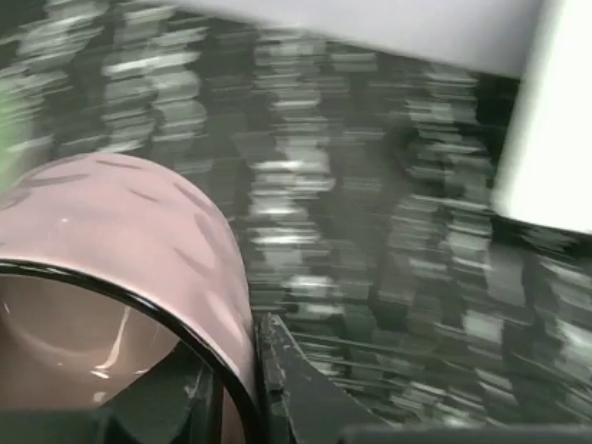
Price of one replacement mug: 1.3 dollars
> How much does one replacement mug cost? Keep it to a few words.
1.3 dollars
> the depth at point (220, 192)? Answer in cm.
55 centimetres
> From where this photo was taken, how far away is point (208, 390)? Answer in cm.
9 centimetres
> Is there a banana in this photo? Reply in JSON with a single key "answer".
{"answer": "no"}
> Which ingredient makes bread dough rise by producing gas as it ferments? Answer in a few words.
yeast
> Guess how far point (291, 214) is from the lens. Answer in cm.
57 centimetres
> Is the brown-pink cup @ (123, 231) in front of point (511, 162), as seen from the camera?
Yep
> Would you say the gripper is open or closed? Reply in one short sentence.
It's hard to tell, because the pink object hides much of the gripper.
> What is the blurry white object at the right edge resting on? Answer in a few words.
a dark, light-streaked surface
